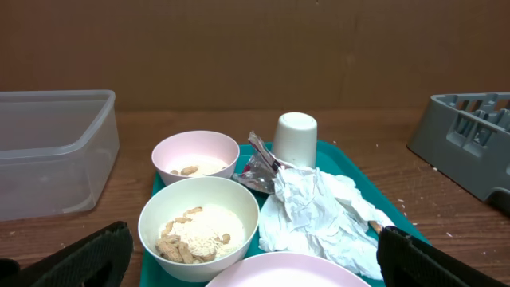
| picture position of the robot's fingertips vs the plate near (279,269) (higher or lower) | higher |
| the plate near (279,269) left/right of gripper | right |
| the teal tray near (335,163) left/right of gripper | right |
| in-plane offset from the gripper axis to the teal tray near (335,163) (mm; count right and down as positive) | (133, 146) |
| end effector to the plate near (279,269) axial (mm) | 99 |
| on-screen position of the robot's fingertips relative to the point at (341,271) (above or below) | above |
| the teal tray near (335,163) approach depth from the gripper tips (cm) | 30 |
